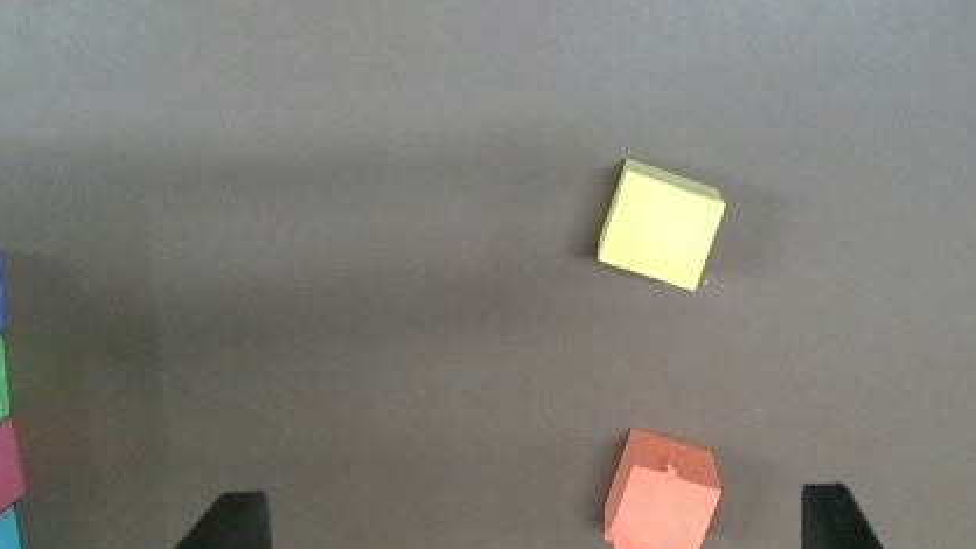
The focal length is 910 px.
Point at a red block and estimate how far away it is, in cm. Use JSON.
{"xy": [664, 498], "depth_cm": 57.3}
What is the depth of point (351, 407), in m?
0.63
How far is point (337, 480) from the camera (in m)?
0.64
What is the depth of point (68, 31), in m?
0.59
